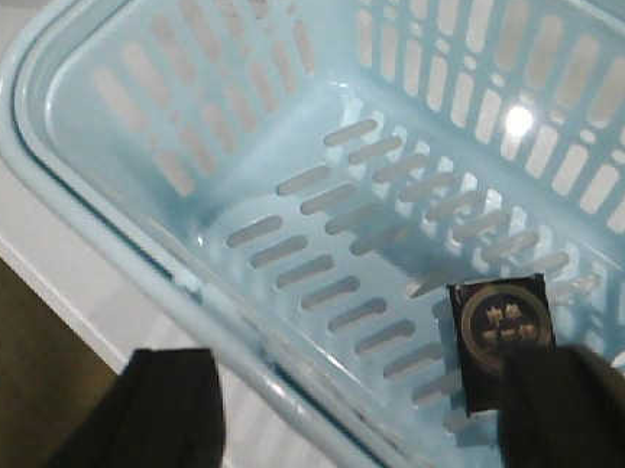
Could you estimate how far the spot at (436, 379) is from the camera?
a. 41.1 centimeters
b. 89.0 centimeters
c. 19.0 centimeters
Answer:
a. 41.1 centimeters
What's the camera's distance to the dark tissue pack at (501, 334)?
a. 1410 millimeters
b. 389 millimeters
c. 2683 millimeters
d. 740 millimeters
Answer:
b. 389 millimeters
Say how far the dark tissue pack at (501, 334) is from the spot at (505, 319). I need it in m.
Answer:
0.009 meters.
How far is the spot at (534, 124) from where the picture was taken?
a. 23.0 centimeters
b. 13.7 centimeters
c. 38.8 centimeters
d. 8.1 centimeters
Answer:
c. 38.8 centimeters
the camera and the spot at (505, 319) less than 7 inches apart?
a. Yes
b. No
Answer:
b. No
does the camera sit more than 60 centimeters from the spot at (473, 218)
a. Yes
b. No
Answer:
b. No
